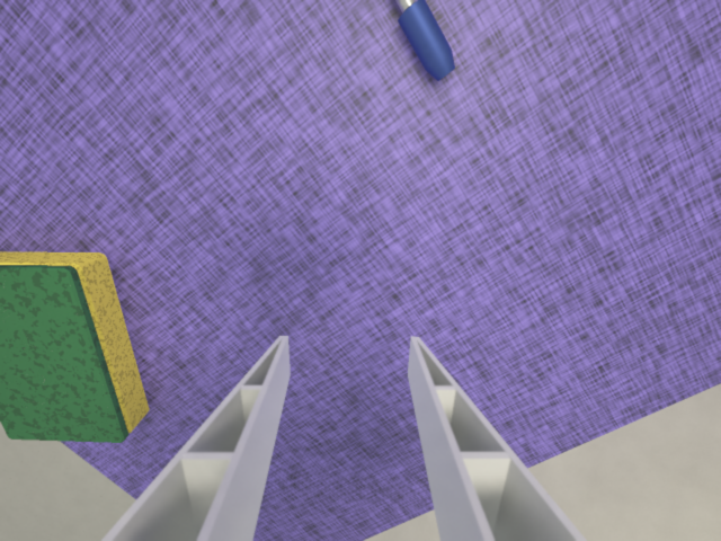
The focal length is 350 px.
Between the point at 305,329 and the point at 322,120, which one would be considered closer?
the point at 322,120

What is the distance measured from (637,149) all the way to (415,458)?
0.728 feet

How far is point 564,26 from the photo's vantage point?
0.149 metres

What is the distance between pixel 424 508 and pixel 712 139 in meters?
0.281

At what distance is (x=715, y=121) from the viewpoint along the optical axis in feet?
0.522

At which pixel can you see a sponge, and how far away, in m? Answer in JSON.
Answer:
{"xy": [65, 351], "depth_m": 0.187}

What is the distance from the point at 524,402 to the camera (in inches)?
8.66

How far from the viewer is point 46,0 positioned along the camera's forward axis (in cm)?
15.3

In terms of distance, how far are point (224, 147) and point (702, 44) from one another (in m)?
0.217

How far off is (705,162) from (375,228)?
6.29 inches

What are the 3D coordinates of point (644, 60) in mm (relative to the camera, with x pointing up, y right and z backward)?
(92, 124, -152)

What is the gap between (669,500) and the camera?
31.3 cm

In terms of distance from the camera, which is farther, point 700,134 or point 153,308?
point 153,308

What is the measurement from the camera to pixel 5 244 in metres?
0.196

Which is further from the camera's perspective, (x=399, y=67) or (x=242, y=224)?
(x=242, y=224)

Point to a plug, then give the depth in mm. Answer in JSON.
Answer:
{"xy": [426, 37], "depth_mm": 142}

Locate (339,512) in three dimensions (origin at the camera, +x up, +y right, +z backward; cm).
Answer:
(-18.2, -1.6, -26.3)

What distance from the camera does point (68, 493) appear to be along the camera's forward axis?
5.018ft

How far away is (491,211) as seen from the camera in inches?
7.01
